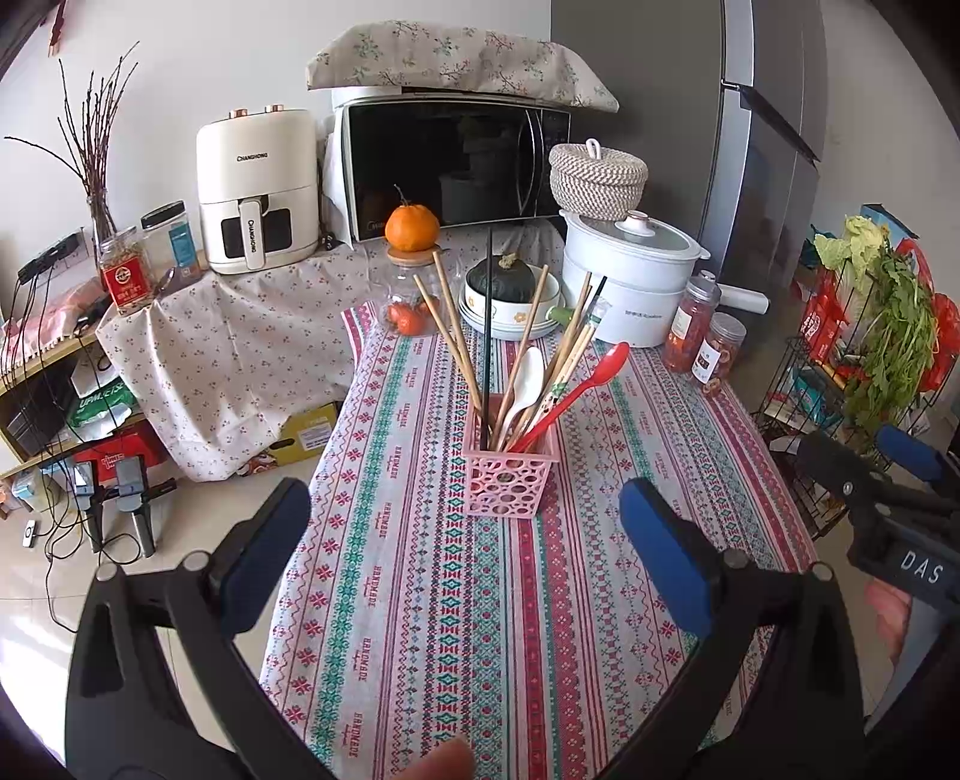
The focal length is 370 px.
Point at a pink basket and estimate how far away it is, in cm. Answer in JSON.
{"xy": [504, 483], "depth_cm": 30.6}
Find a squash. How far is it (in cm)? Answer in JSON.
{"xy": [411, 228], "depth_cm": 49.1}
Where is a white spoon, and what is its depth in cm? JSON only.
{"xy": [528, 386], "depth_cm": 31.9}
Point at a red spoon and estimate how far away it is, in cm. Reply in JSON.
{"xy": [608, 366], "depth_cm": 28.8}
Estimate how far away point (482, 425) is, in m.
0.322
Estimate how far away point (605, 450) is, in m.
0.406
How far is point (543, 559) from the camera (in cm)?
30.4
